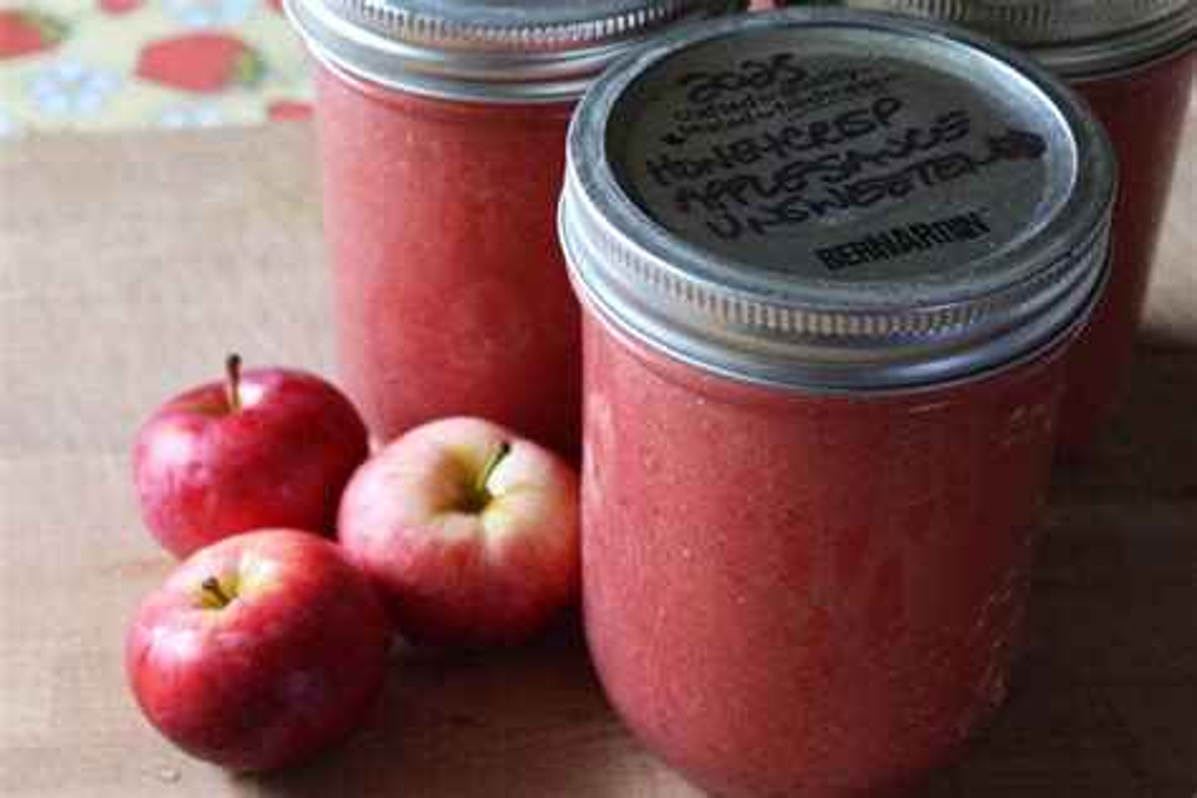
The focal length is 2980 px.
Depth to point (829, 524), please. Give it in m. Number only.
0.547
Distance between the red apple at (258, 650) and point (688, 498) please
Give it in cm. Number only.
9.5
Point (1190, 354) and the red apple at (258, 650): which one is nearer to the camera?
red apple at (258, 650)
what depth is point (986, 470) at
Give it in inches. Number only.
21.7
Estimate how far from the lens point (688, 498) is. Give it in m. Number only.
0.556
